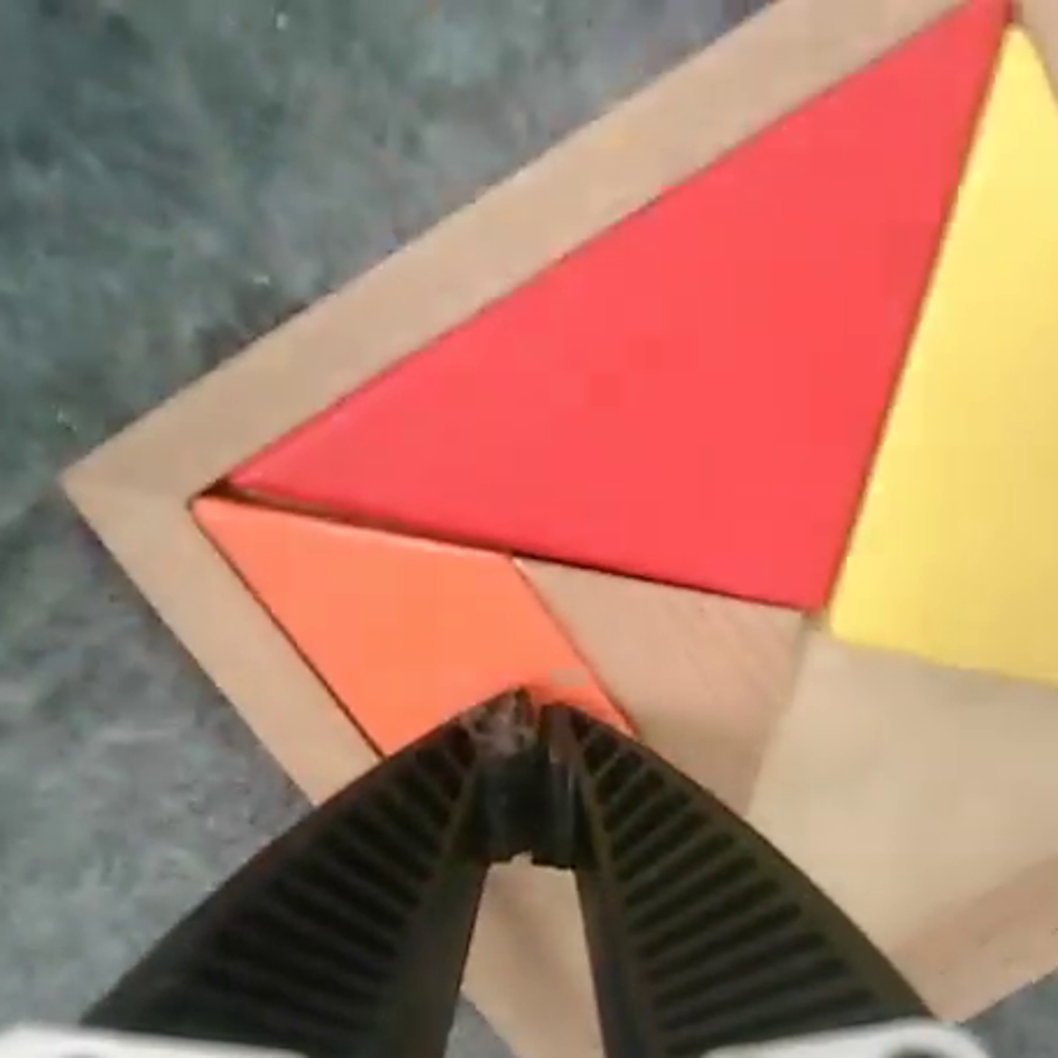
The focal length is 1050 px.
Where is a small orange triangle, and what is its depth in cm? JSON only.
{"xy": [390, 616], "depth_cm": 11.9}
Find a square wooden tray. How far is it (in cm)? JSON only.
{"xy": [170, 499], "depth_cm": 11.5}
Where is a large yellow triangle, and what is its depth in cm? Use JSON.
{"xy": [1028, 465], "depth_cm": 12.2}
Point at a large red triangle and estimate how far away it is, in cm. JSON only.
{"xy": [657, 395], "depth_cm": 11.4}
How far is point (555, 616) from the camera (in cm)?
12.1
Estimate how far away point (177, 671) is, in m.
0.13
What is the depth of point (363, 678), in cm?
12.1
